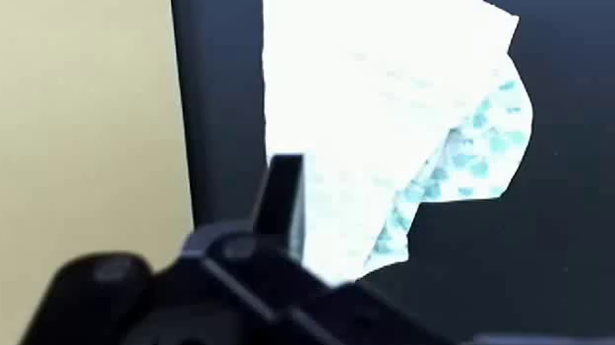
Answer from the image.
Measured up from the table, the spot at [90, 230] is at 0.000 metres.
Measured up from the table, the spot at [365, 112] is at 0.020 metres.
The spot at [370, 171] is 0.016 metres above the table.
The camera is 0.486 metres above the table.
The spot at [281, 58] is 0.017 metres above the table.
